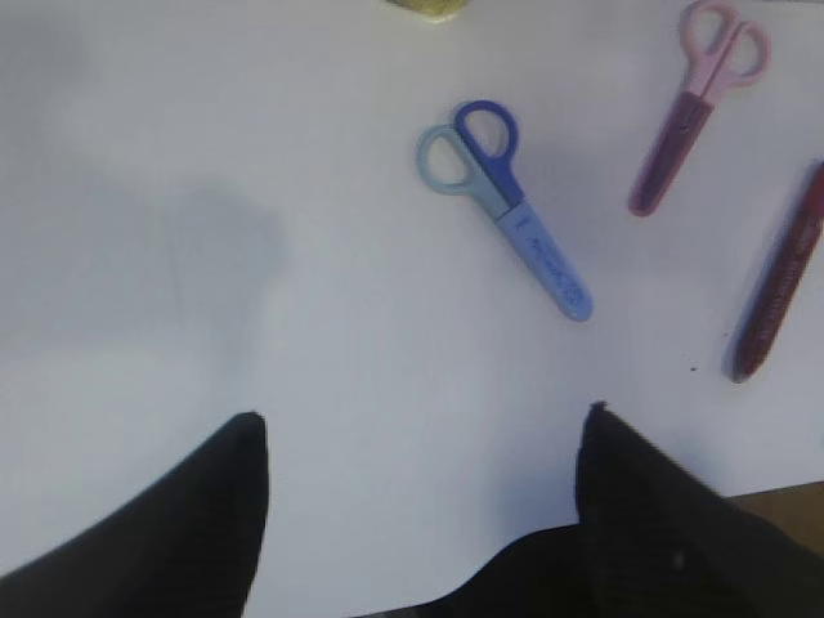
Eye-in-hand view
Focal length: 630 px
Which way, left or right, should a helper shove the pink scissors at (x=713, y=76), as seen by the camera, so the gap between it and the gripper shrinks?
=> left
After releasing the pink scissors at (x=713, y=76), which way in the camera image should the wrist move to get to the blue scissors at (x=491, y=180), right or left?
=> left
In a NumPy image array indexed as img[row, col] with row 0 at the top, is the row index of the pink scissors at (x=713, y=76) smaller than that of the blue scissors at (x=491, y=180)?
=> yes
